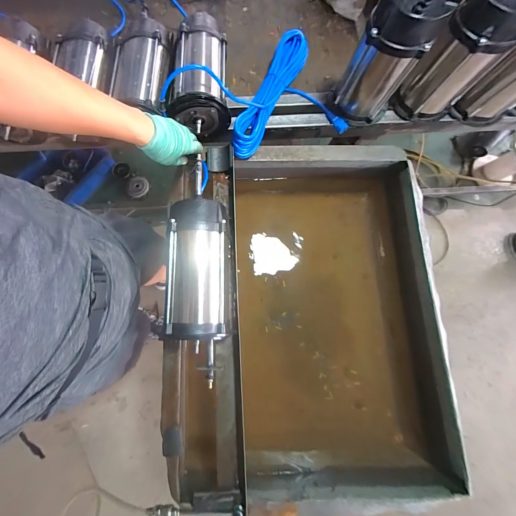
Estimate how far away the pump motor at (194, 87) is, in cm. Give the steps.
Opposite edges: (195, 12), (202, 141)
True span ≈ 30.0 cm
Apparent span = √((202 − 195)² + (141 − 12)²) = 129 px
Focal length ≈ 270 px
Depth = focal length × true span ÷ apparent span = 270 × 30.0 ÷ 129 = 62.8 cm
